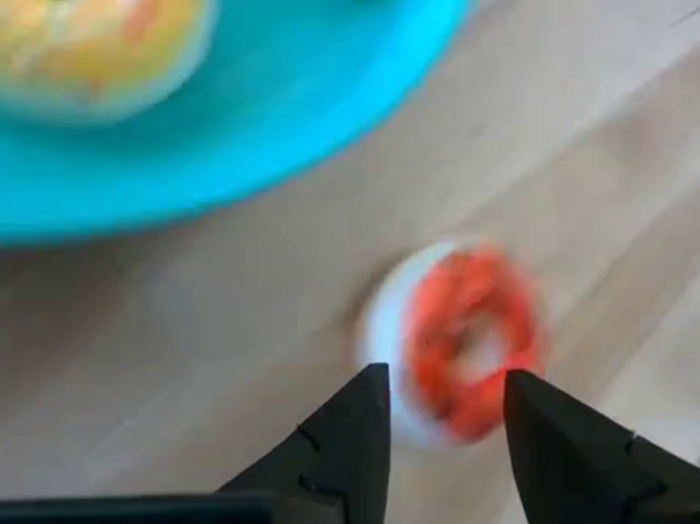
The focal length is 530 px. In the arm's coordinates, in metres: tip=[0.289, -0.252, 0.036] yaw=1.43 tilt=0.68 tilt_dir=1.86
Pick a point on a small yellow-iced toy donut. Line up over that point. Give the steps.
Small yellow-iced toy donut: at (78, 62)
Where the gripper would land: (413, 377)
Offset right in the image ≈ -0.064 m
Offset up in the image ≈ 0.057 m
Image right, in the arm's axes = (cos(yaw), sin(yaw)) = (cos(1.43), sin(1.43)) = (0.140, 0.990)
Image up, in the arm's axes = (-sin(yaw), cos(yaw)) = (-0.990, 0.140)
Move = offset right × image right + offset up × image up = -0.064 × (0.140, 0.990) + 0.057 × (-0.990, 0.140) = (-0.065, -0.055) m
Target = tip + move = (0.289, -0.252) + (-0.065, -0.055) = (0.224, -0.307) m
Length of the move = √((-0.065)² + (-0.055)²) = 0.085 m
Lined up before moving (within 0.02 m)? 0.085 ≥ 0.02, so no
